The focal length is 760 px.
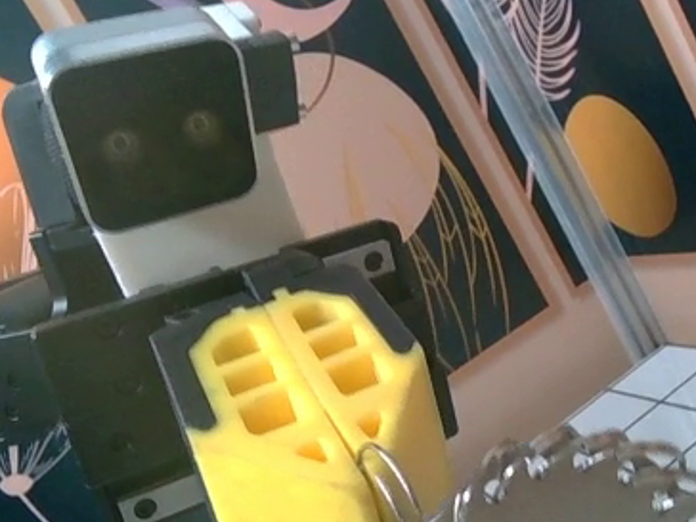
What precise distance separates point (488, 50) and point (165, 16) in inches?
30.88

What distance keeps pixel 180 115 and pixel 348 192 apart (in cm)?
70.7

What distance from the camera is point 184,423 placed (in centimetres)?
14.7

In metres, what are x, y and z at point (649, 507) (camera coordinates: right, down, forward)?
(0.052, 0.042, 0.123)

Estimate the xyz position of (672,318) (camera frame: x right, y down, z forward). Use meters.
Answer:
(0.403, 0.071, 0.906)

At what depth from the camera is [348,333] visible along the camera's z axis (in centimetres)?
16.7

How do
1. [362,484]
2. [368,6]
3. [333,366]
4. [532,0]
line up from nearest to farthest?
1. [362,484]
2. [333,366]
3. [532,0]
4. [368,6]

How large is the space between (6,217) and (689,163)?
68.9cm

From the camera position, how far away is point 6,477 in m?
0.773

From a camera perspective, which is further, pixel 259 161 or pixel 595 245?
pixel 595 245

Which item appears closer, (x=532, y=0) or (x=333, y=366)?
(x=333, y=366)

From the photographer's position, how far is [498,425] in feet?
2.983

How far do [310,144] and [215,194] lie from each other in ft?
2.262

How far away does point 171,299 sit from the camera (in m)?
0.192

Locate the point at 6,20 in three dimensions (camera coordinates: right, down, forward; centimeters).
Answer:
(-33.8, -23.9, 79.0)

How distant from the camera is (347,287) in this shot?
0.591 feet

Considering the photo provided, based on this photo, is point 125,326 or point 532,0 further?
point 532,0

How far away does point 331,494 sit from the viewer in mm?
131

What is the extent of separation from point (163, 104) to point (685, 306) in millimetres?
832

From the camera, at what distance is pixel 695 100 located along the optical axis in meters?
0.693

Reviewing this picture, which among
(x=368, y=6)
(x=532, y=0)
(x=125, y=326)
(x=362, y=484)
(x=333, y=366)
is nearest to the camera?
(x=362, y=484)

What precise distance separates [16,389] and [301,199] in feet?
1.967

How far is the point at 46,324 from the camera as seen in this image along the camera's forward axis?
0.185 meters
